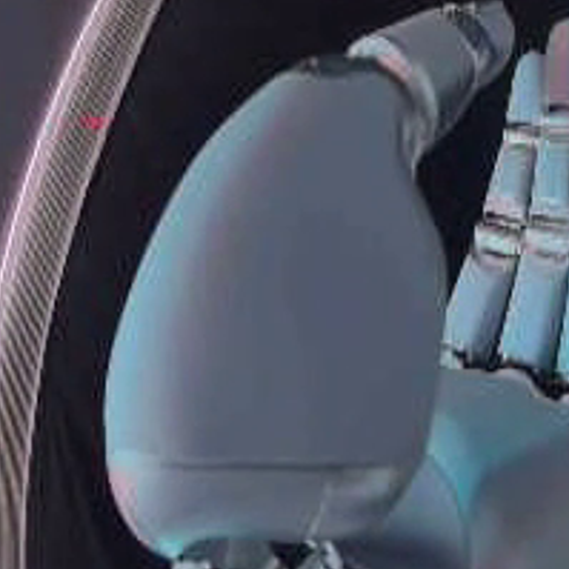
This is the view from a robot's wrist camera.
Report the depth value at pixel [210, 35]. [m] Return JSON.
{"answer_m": 1.12}

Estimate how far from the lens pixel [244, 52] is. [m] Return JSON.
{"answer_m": 1.00}

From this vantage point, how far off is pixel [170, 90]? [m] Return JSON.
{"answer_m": 1.21}

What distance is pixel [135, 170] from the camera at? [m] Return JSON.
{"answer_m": 1.27}

